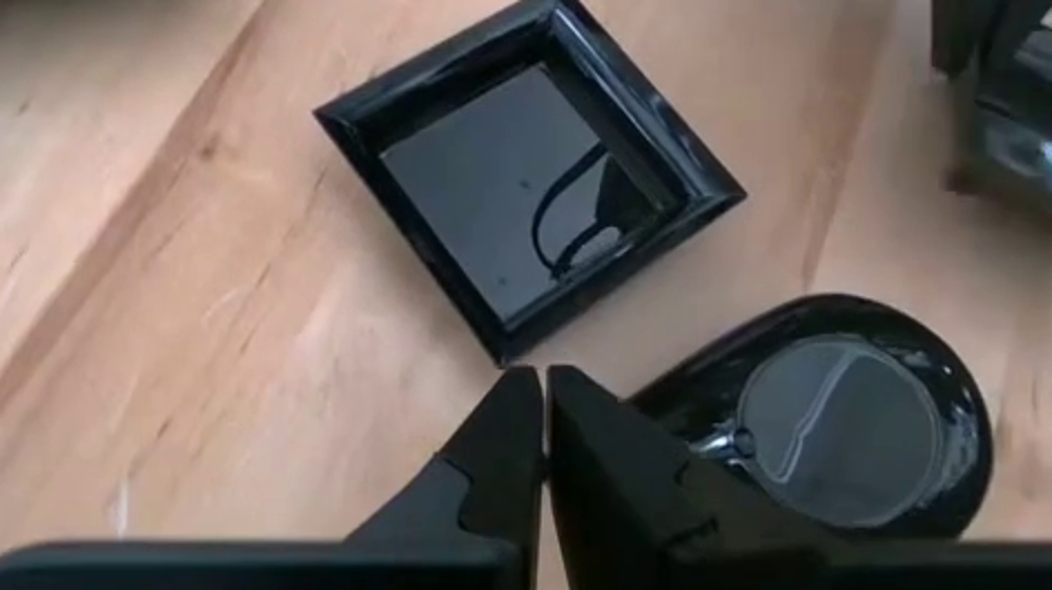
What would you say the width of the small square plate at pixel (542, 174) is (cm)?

My estimate is 6.1 cm.

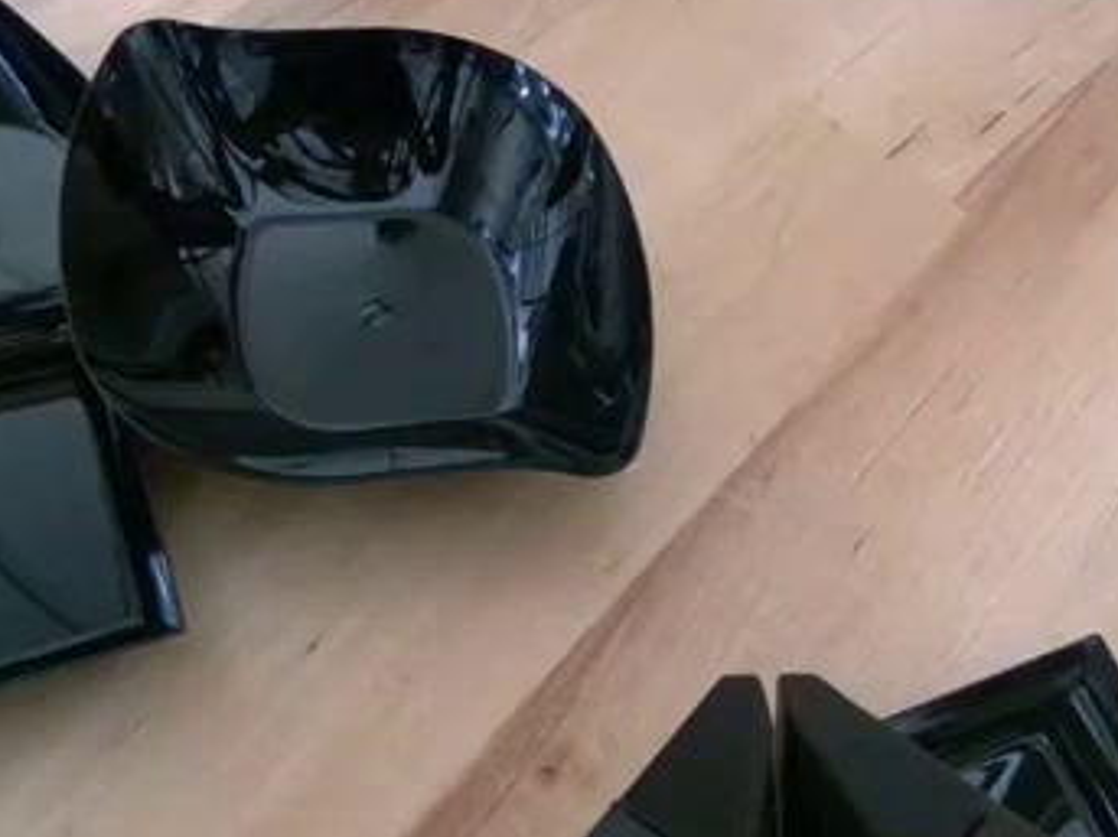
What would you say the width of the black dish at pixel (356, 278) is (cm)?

My estimate is 8.5 cm.

